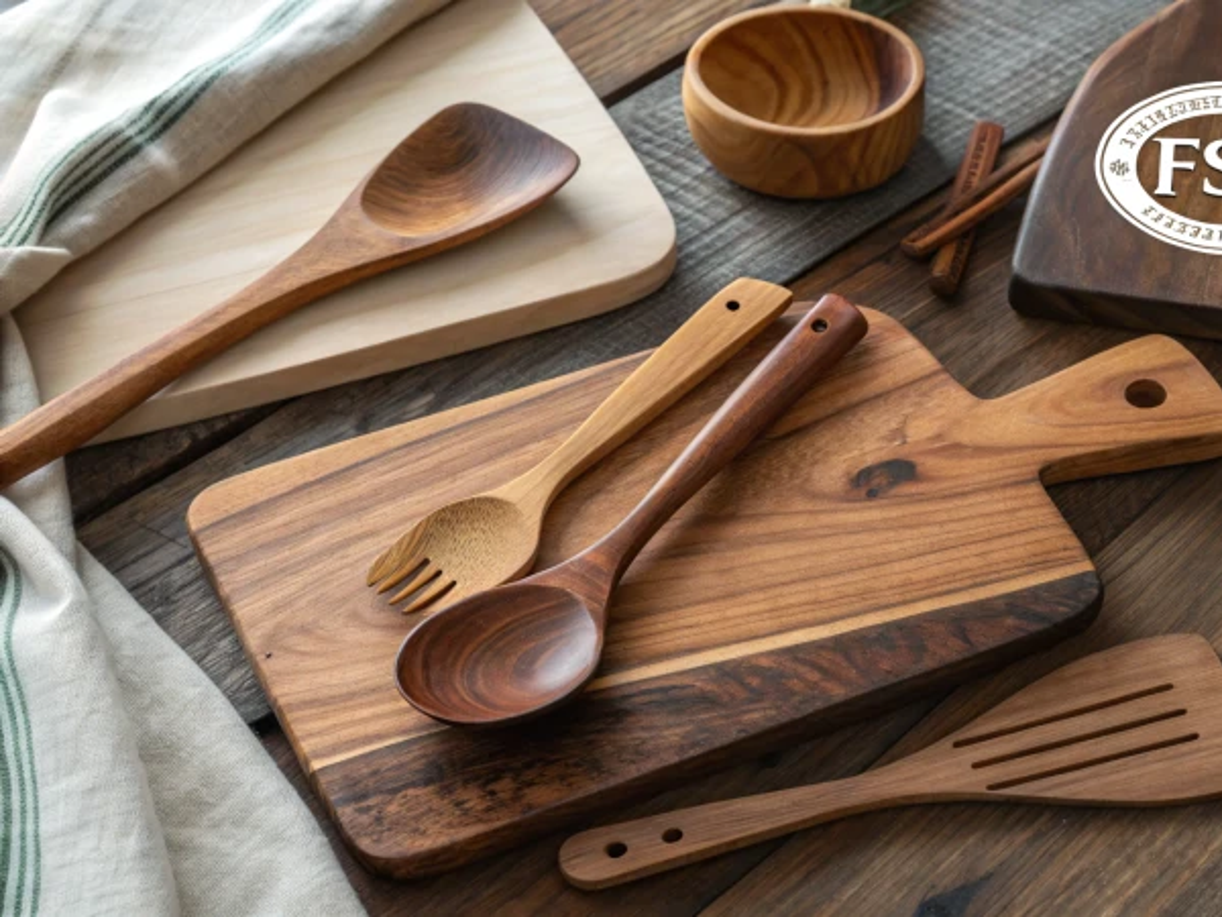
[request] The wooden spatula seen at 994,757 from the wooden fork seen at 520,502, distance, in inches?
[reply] Just about 8.9 inches.
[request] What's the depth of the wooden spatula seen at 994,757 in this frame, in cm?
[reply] The depth is 94.2 centimetres.
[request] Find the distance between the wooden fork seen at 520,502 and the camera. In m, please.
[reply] It's 0.990 metres away.
